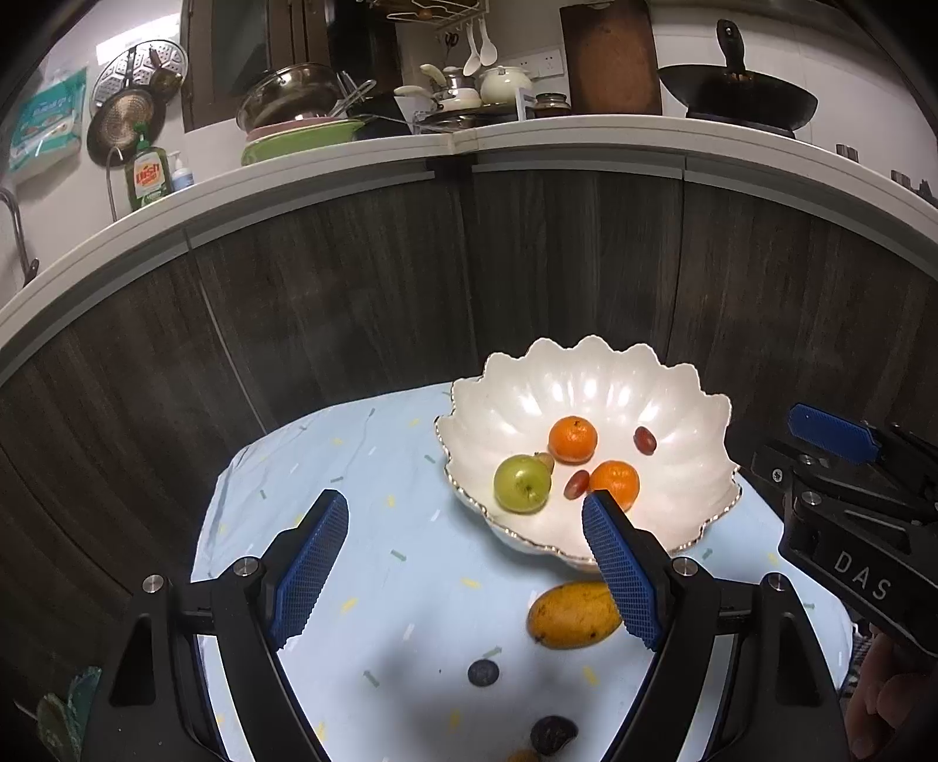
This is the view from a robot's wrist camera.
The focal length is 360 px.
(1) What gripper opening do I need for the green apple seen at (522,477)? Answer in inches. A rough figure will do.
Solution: 2 inches
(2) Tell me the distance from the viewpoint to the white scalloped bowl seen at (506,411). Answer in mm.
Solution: 391 millimeters
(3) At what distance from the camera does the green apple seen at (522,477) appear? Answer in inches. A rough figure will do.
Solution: 11 inches
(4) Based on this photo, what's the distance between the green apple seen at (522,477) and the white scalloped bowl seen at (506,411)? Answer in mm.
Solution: 119 millimeters
